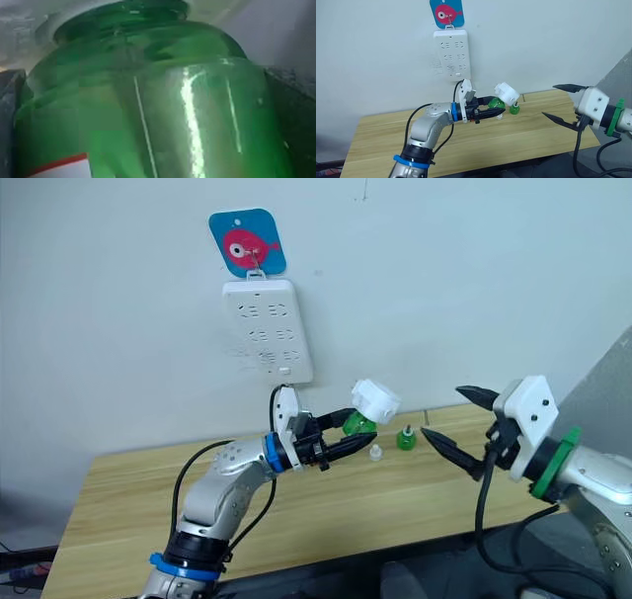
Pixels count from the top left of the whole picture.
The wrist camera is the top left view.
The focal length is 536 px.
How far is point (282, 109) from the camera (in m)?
0.083
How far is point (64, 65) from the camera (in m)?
0.082
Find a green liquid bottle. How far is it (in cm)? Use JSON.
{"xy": [148, 158], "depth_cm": 7.4}
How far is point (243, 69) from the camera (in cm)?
8.0
